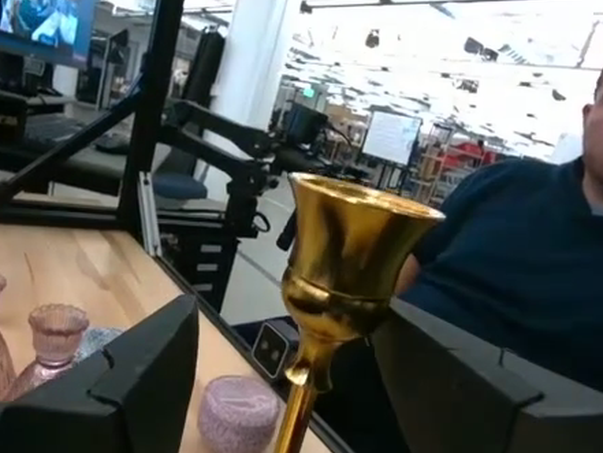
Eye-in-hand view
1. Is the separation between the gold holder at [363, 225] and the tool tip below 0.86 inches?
no
